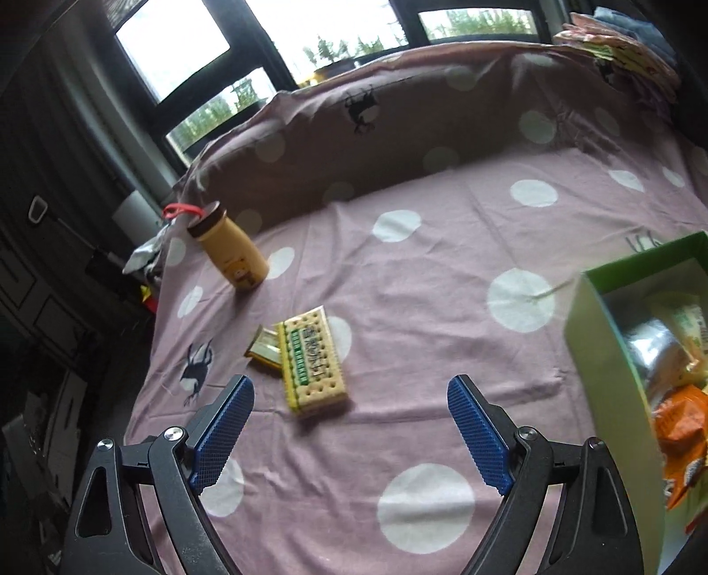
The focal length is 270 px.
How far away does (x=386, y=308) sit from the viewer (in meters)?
0.27

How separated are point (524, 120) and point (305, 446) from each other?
575 mm

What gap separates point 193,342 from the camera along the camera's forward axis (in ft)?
1.19

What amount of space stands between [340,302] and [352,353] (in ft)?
0.23

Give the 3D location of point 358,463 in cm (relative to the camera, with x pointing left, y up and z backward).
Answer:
(-0.5, -12.4, -18.5)

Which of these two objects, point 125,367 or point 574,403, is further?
point 125,367

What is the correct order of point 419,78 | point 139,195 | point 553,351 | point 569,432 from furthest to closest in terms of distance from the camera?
point 139,195
point 419,78
point 553,351
point 569,432

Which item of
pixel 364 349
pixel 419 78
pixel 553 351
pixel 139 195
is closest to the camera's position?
pixel 553 351

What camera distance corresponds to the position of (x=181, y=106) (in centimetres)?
80.0

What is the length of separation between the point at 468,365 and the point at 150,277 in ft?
2.47

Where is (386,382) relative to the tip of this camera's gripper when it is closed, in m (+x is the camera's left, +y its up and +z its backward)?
(-0.028, -0.031, -0.092)

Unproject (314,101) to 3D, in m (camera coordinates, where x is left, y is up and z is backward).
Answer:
(0.073, 0.393, -0.424)

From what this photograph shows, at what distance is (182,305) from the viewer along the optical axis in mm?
447

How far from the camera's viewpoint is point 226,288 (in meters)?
0.42

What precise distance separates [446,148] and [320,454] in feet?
1.62

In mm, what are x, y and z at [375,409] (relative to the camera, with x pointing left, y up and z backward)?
(-19, -87, -210)

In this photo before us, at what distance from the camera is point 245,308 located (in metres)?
0.37

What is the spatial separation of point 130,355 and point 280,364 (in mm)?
1755

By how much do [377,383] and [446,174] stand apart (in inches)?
13.45

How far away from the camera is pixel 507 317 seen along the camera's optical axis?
0.682ft

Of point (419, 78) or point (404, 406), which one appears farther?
point (419, 78)

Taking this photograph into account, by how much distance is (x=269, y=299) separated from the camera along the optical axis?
35.8 centimetres

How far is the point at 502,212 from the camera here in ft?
0.94

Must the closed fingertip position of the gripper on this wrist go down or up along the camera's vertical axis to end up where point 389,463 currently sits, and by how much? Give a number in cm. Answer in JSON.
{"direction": "down", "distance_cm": 8.3}

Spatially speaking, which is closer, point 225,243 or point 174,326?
point 225,243

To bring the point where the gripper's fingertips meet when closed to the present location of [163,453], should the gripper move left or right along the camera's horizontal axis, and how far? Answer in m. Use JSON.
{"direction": "left", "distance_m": 0.057}

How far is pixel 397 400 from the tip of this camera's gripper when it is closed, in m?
0.10
